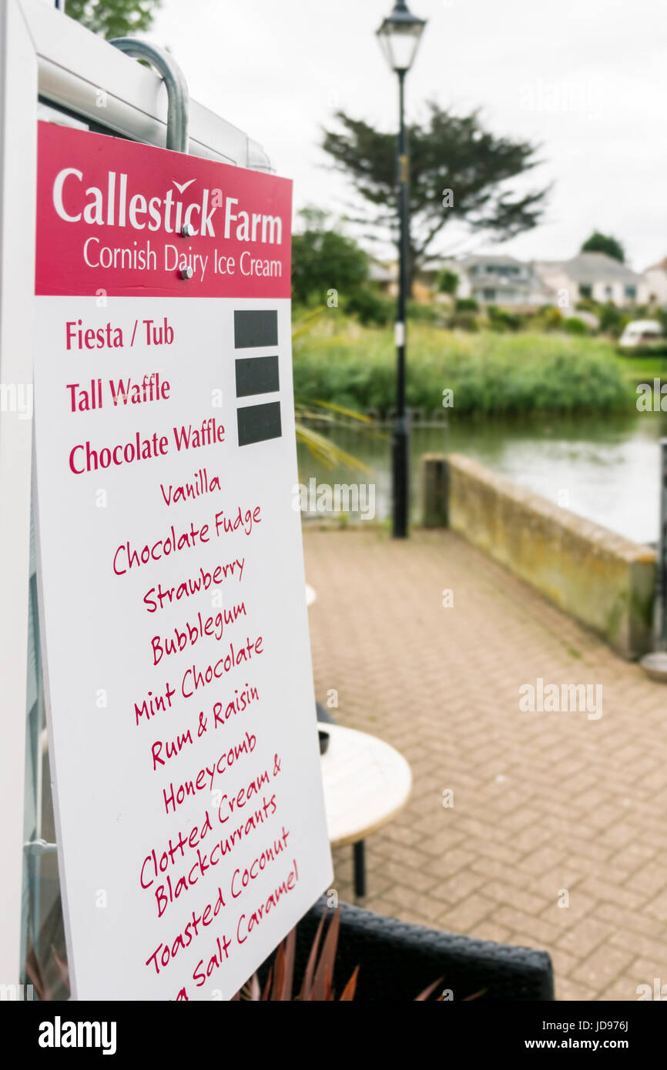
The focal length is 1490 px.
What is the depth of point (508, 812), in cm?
408.1
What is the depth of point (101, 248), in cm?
231.8
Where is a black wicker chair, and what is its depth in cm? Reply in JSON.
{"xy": [423, 961], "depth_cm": 287.8}
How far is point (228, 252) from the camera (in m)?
2.46
